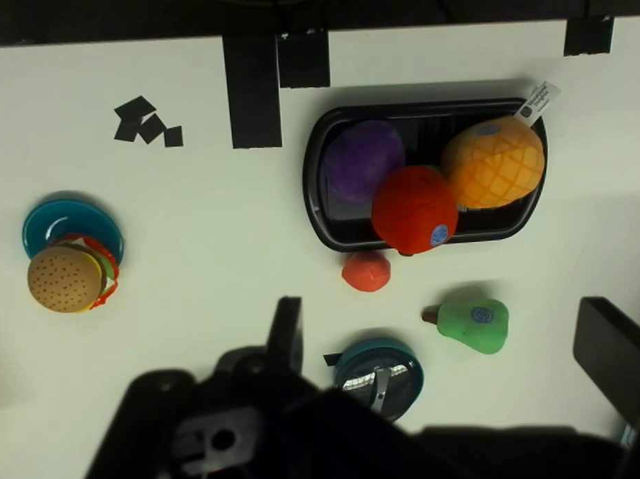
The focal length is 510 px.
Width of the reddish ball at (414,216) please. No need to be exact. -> Around 8 centimeters.
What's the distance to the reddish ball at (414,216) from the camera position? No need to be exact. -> Around 45 centimeters.
